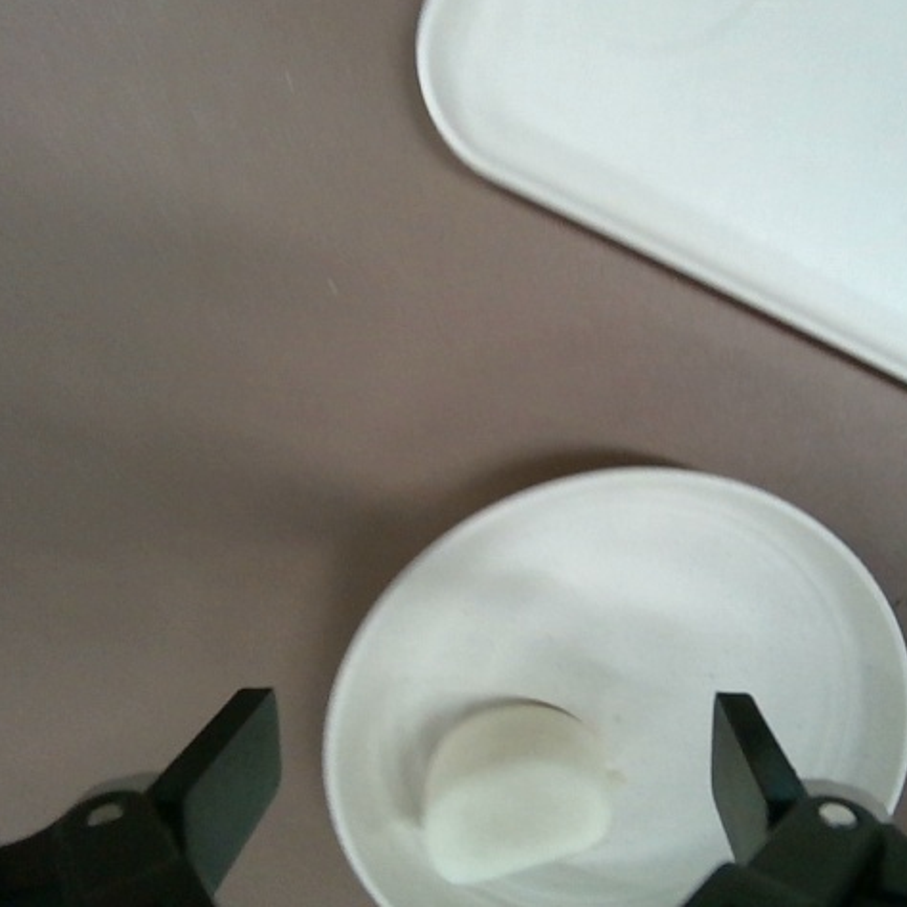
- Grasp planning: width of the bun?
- 6.4 cm.
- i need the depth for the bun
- 24.2 cm.
